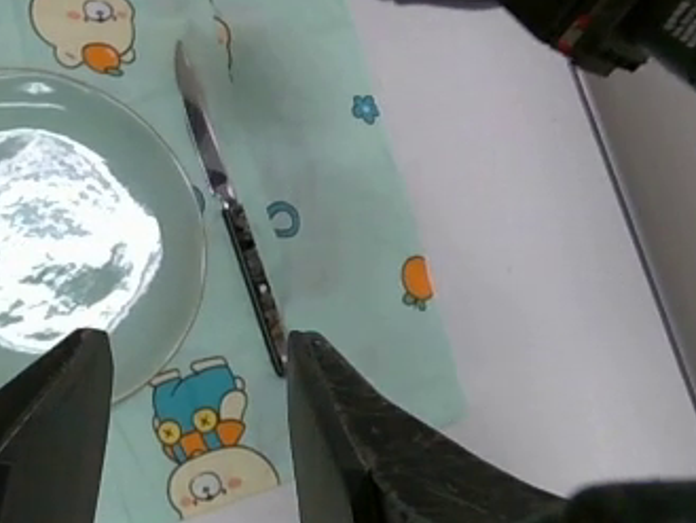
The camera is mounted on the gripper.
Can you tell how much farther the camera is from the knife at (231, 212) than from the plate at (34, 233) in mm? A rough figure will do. 88 millimeters.
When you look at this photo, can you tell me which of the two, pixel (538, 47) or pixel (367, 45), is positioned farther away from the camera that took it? Pixel (538, 47).
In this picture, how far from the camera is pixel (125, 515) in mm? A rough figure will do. 449 millimeters.
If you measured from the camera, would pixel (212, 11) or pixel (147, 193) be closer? Pixel (147, 193).
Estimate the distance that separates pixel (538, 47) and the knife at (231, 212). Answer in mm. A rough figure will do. 410 millimeters.
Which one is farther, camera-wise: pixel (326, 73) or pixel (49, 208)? Pixel (326, 73).
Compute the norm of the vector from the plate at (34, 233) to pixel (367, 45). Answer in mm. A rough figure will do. 329 millimeters.
